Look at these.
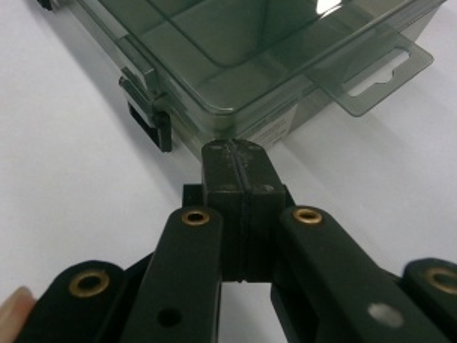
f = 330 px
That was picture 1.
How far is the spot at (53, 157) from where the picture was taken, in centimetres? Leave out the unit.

13.8

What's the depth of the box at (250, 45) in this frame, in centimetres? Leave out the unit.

10.6

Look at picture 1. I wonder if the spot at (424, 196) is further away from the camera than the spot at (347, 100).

Yes.

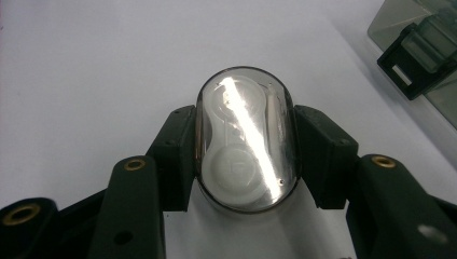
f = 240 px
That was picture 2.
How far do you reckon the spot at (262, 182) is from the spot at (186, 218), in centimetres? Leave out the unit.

3.9

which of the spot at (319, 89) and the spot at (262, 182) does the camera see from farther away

spot at (319, 89)

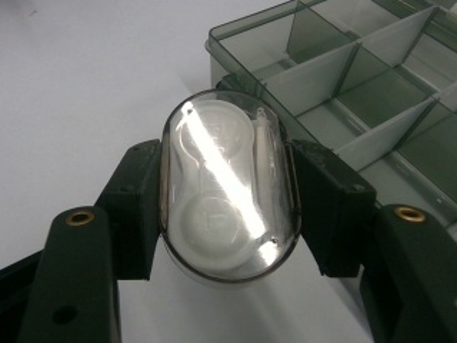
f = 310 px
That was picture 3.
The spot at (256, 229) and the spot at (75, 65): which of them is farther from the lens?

spot at (75, 65)

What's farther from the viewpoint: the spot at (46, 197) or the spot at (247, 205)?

spot at (46, 197)

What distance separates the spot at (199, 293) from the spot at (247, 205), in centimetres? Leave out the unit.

7.2

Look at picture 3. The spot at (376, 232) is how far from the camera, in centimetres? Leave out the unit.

7.3

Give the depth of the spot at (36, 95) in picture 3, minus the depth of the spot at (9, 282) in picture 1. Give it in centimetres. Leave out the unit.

8.0

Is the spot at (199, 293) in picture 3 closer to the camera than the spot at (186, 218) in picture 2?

No.

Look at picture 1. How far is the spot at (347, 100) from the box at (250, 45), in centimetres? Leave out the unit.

3.8

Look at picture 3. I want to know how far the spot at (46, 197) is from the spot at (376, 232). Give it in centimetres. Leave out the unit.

15.5

